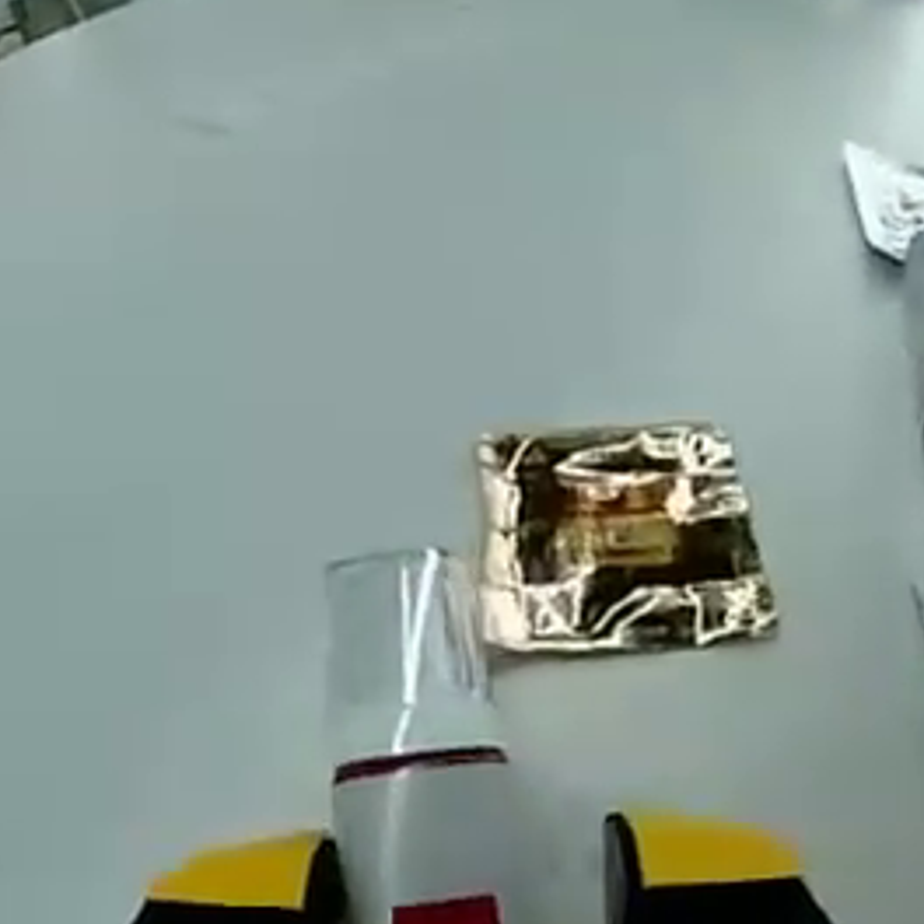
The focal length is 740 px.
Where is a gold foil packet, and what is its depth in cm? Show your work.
Position in the image: (624, 547)
Opposite edges: (483, 548), (752, 531)
Apparent size = sqrt((752 - 483)^2 + (548 - 531)^2) = 270 px
Actual size: about 6.2 cm
Distance = focal length * actual size / apparent size = 740 * 6.2 / 270 = 17.0 cm
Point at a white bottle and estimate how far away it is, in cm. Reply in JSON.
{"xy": [428, 820], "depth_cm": 9.6}
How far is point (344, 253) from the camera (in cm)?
24.5
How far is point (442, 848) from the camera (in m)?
0.093
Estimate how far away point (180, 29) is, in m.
0.536
